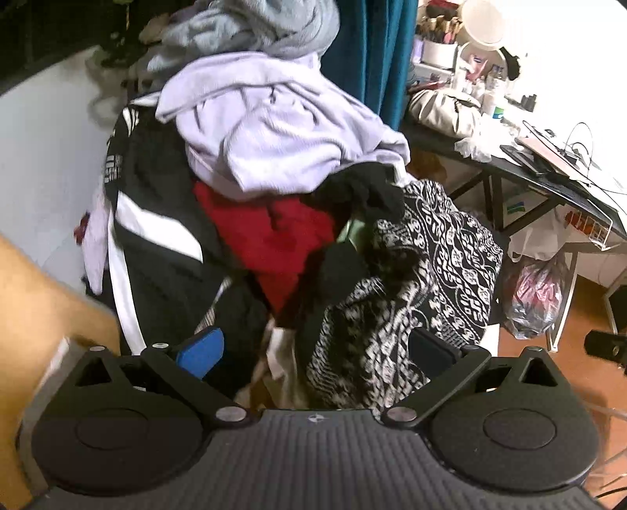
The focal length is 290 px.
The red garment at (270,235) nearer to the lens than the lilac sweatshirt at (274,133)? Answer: No
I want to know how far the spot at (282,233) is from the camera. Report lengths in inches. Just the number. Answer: 17.2
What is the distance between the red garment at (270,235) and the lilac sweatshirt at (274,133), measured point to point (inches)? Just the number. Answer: 5.9
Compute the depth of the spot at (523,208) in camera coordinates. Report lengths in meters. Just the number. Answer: 1.005
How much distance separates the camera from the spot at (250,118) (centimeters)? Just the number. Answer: 35.4
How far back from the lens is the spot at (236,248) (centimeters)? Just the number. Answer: 41.1
